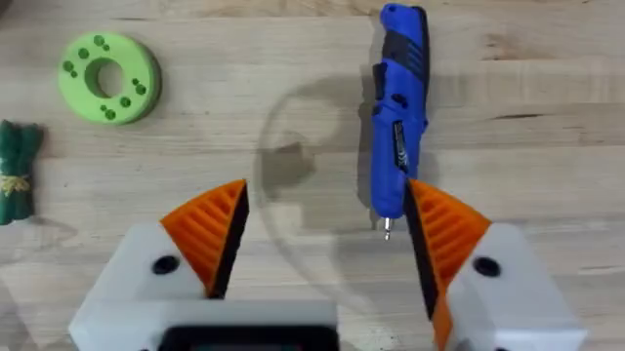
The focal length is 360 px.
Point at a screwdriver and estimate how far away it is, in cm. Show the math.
Pixel: (399, 116)
Edge pixels: (371, 119), (427, 122)
Apparent size = sqrt((427 - 371)^2 + (122 - 119)^2) = 56 px
True size: about 5.3 cm
Depth = focal length * true size / apparent size = 360 * 5.3 / 56 = 34.1 cm
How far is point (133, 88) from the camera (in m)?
0.339
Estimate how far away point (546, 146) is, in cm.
38.2
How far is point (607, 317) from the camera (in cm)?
40.9
